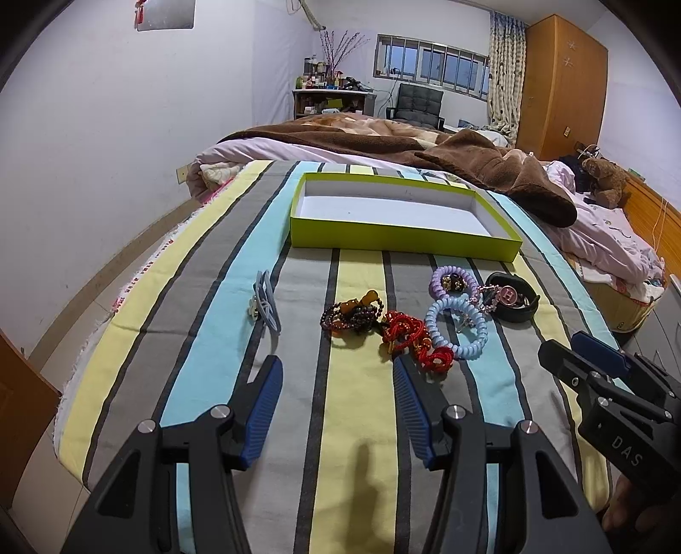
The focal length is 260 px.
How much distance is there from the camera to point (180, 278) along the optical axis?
22.0cm

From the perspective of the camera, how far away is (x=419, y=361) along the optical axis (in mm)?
163

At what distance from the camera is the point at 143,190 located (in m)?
0.962

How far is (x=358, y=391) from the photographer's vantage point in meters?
0.158

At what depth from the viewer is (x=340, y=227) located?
24.9 cm

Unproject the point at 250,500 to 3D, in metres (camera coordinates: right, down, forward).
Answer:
(-0.045, 0.109, 0.101)

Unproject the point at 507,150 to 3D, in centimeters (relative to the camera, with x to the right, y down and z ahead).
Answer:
(79.3, -66.1, 88.4)

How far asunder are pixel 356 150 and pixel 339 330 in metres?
0.753

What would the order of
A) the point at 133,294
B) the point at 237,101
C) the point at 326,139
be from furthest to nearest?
the point at 237,101
the point at 326,139
the point at 133,294

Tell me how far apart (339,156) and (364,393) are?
25.10 inches

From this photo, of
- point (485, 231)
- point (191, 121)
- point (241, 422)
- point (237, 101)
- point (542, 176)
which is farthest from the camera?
point (237, 101)

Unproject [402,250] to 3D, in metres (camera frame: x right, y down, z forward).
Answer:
(0.070, -0.046, 0.270)

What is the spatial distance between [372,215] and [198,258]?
0.215m

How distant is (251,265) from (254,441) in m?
0.191

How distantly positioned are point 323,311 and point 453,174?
25.13 inches

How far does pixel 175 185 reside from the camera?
3.835 feet

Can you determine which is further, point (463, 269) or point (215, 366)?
point (463, 269)

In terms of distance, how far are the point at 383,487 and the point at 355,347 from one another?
0.098m

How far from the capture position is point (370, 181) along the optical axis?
0.359m

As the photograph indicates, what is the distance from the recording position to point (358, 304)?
192 millimetres

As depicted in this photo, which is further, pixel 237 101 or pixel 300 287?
pixel 237 101

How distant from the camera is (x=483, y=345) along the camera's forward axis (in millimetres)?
178

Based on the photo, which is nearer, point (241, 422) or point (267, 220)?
point (241, 422)
